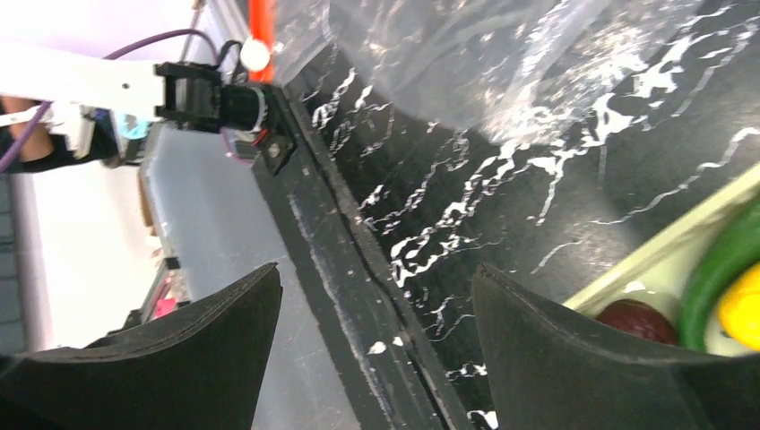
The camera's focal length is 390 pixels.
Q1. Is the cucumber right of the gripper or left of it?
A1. Right

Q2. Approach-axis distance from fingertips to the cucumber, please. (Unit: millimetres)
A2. 31 mm

